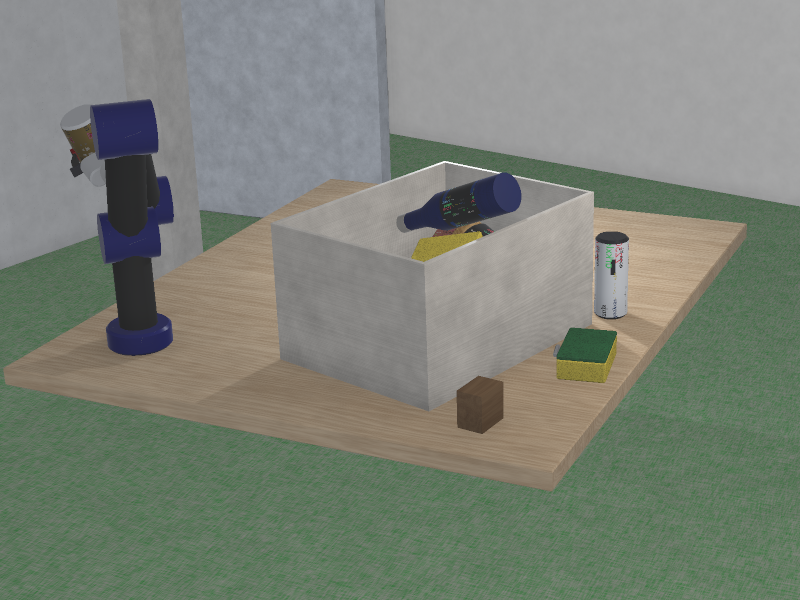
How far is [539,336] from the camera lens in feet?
7.219

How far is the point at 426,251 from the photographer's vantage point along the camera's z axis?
2130mm

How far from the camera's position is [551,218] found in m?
2.155

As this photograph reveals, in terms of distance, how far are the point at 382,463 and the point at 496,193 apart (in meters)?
1.497

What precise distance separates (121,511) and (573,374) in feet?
5.120

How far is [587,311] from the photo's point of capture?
228.7 centimetres

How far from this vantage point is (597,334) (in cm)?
217.0

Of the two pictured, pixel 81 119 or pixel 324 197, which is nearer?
pixel 81 119

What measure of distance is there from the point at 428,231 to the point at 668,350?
5.969 ft

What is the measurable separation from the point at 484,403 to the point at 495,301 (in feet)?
0.657

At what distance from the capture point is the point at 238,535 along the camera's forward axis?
3209mm

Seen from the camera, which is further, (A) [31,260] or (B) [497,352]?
(A) [31,260]

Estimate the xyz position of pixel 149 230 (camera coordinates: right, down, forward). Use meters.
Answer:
(-0.381, -0.106, 2.200)

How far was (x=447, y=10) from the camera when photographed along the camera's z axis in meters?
5.959

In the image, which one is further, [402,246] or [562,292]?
[402,246]

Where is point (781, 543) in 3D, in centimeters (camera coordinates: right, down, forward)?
(81.7, 52.1, 309.9)

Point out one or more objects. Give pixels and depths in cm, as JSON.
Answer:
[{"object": "bottle", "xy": [465, 204], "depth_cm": 216.1}, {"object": "block", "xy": [480, 404], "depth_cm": 194.5}]

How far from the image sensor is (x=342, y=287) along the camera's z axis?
2.075 meters
